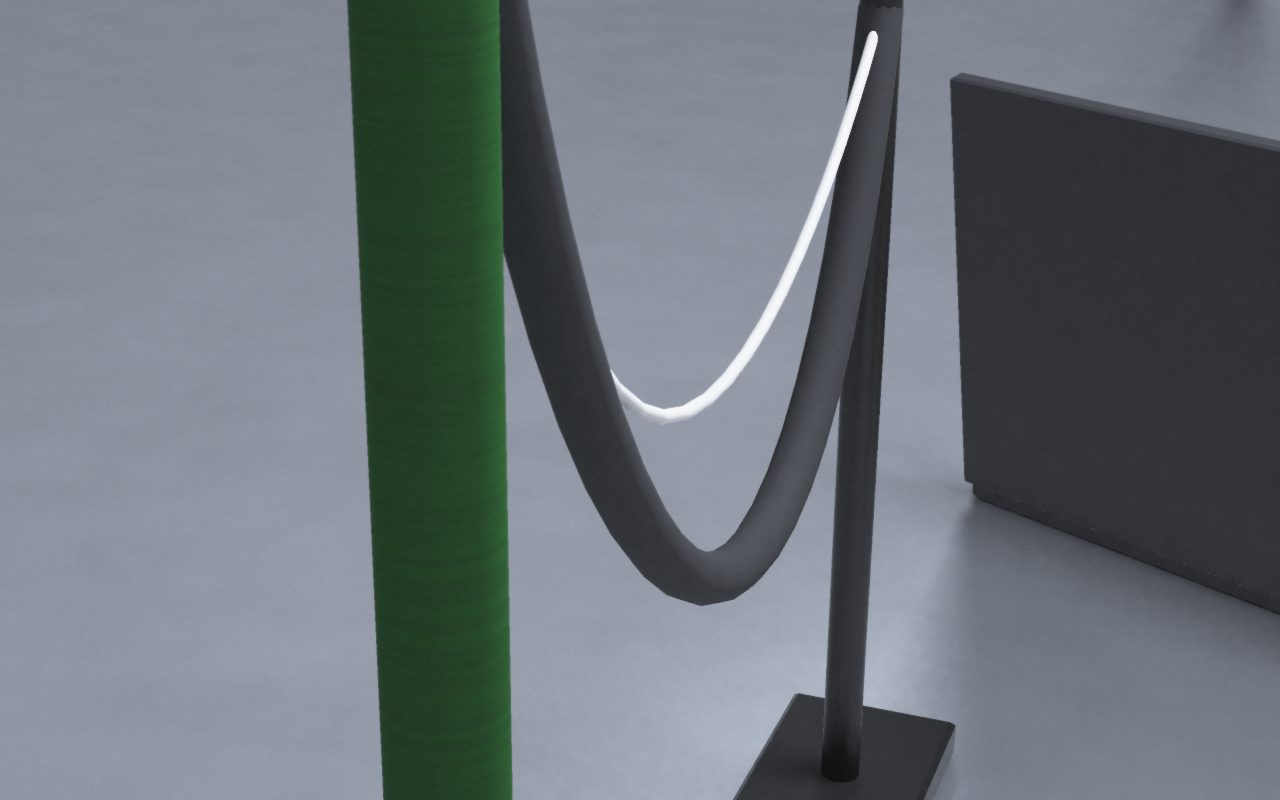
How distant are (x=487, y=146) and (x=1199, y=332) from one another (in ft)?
1.808

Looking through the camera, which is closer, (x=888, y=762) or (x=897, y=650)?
(x=888, y=762)

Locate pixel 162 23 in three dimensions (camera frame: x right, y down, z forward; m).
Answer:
(-0.440, -0.347, 1.890)

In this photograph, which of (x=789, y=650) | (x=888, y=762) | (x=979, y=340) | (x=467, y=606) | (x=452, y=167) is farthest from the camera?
(x=979, y=340)

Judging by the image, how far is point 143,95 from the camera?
64.53 inches

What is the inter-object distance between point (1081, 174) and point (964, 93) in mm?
62

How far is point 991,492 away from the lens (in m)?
0.939

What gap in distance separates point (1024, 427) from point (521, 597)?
0.773 ft

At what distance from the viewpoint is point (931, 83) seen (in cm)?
170.0

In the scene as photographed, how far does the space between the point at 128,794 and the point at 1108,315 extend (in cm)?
42.9

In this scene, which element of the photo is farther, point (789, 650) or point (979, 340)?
point (979, 340)

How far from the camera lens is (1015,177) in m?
0.850

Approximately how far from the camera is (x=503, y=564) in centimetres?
35.2

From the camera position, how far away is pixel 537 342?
1.281 ft

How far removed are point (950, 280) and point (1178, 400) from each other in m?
0.407

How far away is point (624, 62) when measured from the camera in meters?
1.761

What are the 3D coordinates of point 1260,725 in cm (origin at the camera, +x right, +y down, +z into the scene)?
(23.2, 12.1, 76.6)

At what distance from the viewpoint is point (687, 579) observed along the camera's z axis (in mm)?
480

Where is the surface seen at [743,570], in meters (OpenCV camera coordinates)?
(0.026, 0.044, 0.524)

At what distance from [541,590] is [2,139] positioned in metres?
0.826

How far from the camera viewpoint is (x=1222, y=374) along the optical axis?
0.815m

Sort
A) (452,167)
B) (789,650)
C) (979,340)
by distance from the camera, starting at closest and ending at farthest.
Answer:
(452,167)
(789,650)
(979,340)

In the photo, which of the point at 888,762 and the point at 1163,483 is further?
the point at 1163,483
